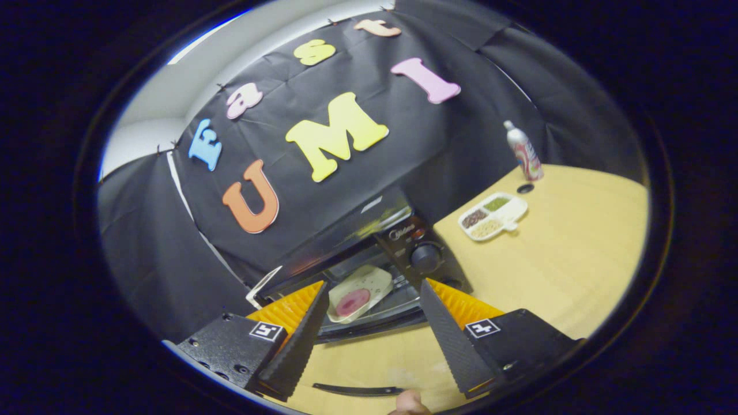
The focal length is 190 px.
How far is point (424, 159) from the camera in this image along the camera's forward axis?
643 mm

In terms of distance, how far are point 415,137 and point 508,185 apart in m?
0.382

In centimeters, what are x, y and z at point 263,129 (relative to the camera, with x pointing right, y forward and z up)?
(-48.3, 65.7, 42.3)

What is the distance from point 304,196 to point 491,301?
72.7cm

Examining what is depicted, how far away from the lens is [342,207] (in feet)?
2.384

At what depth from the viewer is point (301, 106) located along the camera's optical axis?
2.056ft

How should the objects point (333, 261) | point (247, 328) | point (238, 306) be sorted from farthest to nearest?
1. point (238, 306)
2. point (333, 261)
3. point (247, 328)

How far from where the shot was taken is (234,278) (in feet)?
2.742

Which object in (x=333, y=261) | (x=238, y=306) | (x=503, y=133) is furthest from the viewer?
(x=238, y=306)

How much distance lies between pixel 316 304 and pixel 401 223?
12.9 cm

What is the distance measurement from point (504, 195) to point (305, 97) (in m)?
0.844

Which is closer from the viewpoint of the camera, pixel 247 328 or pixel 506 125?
pixel 247 328

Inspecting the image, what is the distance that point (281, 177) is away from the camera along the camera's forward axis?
0.712 metres

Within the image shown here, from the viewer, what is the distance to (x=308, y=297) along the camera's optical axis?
115 millimetres

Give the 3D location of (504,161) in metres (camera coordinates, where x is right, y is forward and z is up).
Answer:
(0.555, 0.593, 0.236)

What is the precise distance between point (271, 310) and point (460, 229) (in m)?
0.483

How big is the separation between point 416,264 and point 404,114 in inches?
24.87

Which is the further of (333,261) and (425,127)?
(425,127)

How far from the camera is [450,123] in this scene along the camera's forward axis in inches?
23.10

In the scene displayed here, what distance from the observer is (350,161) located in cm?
67.5

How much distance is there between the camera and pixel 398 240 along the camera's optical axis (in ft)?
0.671

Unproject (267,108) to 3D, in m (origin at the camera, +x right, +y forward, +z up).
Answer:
(-0.470, 0.621, 0.536)
